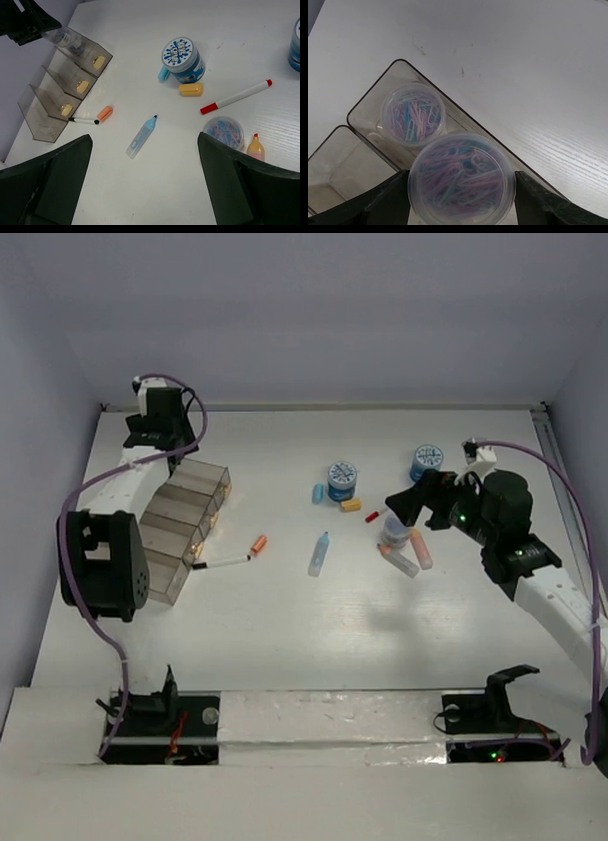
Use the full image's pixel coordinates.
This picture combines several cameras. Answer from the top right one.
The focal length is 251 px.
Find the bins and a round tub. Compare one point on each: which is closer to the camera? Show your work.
Bins: at (362, 103), depth ~ 22.7 cm
Round tub: at (461, 192), depth ~ 13.6 cm
Depths: 13.6 < 22.7
Closer to the camera: round tub
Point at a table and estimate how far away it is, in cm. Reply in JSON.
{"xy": [567, 80], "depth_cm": 27.8}
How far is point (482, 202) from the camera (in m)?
0.137
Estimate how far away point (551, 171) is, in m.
0.274
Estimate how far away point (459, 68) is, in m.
0.281
